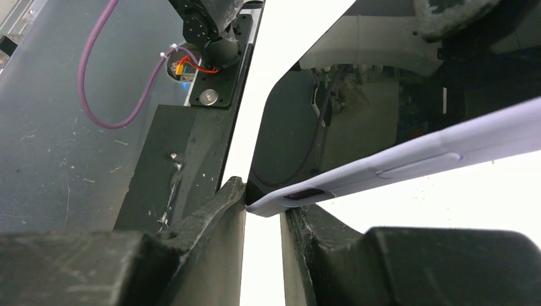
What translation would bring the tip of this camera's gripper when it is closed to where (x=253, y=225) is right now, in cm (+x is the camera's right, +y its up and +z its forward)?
(-1.6, -7.6, 20.7)

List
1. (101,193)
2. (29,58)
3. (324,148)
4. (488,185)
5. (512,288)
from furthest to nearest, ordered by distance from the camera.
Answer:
(29,58), (101,193), (488,185), (324,148), (512,288)

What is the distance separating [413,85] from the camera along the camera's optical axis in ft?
0.198

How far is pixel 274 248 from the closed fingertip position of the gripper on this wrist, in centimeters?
21.7

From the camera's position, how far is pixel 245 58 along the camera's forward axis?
47.2 cm

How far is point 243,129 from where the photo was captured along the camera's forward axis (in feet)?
1.373

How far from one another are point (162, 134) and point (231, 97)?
0.400 ft

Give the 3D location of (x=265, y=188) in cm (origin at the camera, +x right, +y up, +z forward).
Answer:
(-0.1, -1.4, 10.5)

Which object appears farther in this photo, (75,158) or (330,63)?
(75,158)

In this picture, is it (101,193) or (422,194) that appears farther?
(101,193)

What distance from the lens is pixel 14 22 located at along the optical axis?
2.020 feet

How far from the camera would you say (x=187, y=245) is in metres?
0.065

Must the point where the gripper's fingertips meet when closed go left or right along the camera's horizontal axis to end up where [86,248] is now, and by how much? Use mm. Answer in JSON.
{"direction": "left", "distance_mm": 18}

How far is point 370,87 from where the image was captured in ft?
0.242

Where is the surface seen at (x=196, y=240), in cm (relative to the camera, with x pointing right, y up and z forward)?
(-1.8, -2.2, 7.0)

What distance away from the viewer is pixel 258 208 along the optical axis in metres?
0.109

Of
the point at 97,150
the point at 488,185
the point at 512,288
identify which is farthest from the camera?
the point at 97,150

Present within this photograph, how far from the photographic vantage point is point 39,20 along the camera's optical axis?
611 millimetres

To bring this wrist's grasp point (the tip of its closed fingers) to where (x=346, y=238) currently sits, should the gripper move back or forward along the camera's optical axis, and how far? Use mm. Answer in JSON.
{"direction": "back", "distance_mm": 76}

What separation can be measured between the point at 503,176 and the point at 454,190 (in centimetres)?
6.1

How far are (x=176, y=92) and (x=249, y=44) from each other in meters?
0.153

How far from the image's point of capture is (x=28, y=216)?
41.2cm

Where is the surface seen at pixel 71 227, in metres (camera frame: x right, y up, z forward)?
(-0.283, -0.108, 0.393)

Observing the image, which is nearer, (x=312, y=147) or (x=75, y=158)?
(x=312, y=147)

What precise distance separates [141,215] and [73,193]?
0.130 m

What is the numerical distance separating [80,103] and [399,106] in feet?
1.867

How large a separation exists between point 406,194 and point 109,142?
1.466ft
